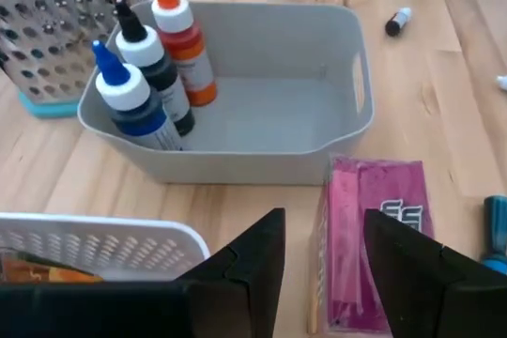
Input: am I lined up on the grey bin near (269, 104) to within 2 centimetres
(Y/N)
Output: N.
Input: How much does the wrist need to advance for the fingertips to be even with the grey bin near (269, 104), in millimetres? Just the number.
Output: 212
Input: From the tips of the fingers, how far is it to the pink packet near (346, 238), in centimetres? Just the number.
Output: 1.5
